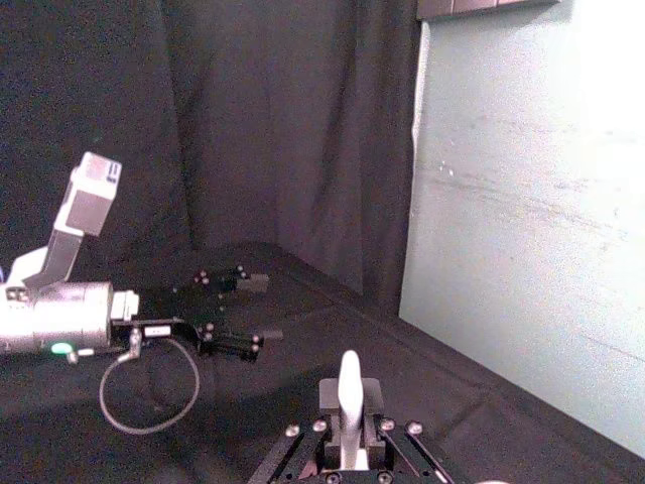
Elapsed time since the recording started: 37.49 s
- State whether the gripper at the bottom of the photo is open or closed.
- Closed on a white object
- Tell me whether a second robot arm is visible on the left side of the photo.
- Yes, there is another robot arm on the left.
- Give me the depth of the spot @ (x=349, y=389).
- The spot @ (x=349, y=389) appears at a camera distance of 14 cm.
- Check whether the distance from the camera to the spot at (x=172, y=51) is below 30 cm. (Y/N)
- N
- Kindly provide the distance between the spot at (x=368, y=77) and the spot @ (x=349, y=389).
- The distance of the spot at (x=368, y=77) from the spot @ (x=349, y=389) is about 80 cm.
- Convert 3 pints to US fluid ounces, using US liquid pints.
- 48 US fluid ounces
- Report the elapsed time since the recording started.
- 37.49 s
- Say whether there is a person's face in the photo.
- No, there is no face in the photo.
